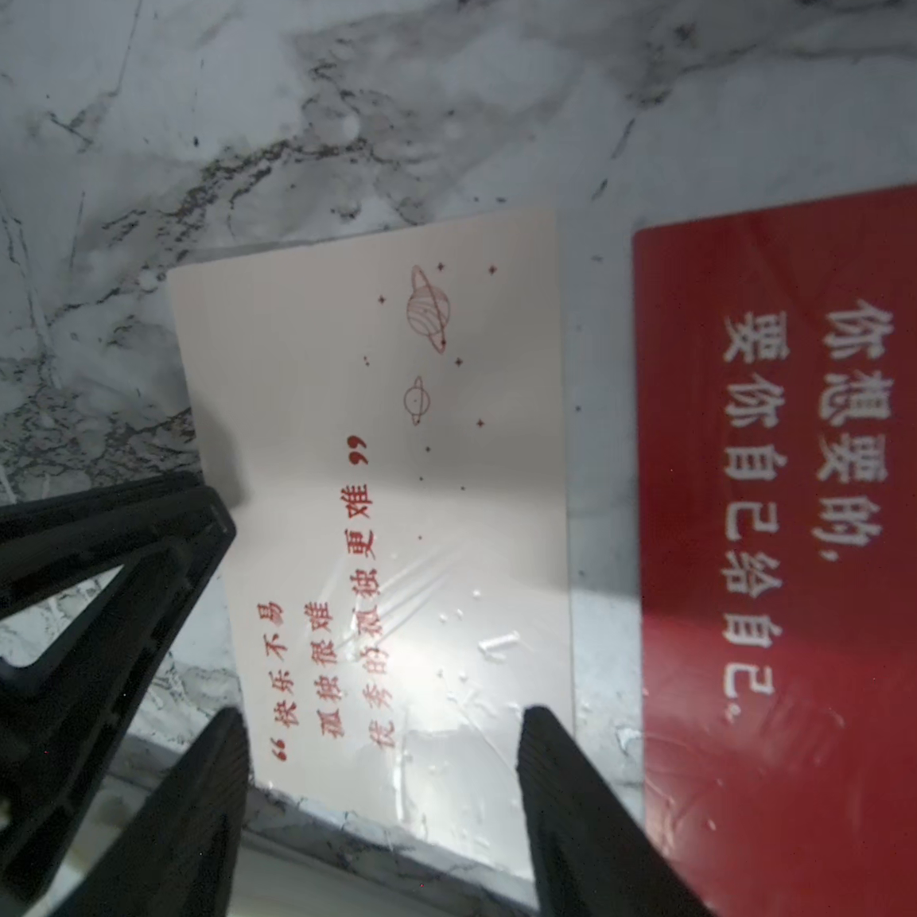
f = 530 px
Scanning the image from right to left, is the red card seen at (x=907, y=354) passed before the planet card seen at (x=371, y=354)?
Answer: Yes.
If the camera pans right, does the red card seen at (x=907, y=354) leave the frame earlier or later than whatever is at the centre right now?
Answer: Later.
